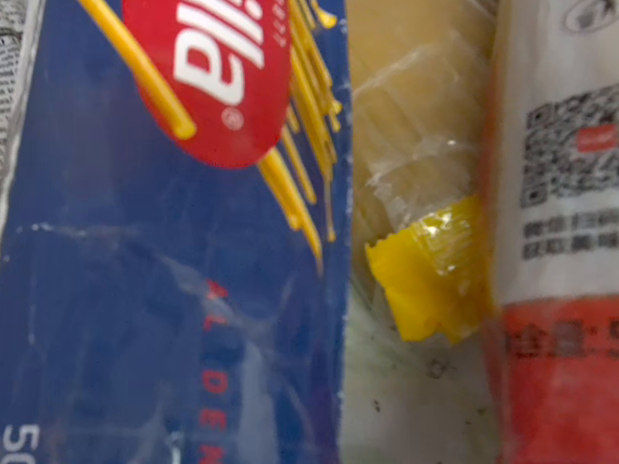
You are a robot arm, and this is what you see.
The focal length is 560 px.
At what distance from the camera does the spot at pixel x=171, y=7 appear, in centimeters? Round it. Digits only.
9
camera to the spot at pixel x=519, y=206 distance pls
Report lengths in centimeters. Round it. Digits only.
12
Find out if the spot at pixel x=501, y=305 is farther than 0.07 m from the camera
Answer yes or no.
Yes
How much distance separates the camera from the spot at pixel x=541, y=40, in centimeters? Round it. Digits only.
14
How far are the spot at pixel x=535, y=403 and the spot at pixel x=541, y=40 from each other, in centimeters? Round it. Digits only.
8
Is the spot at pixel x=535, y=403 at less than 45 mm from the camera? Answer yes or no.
No
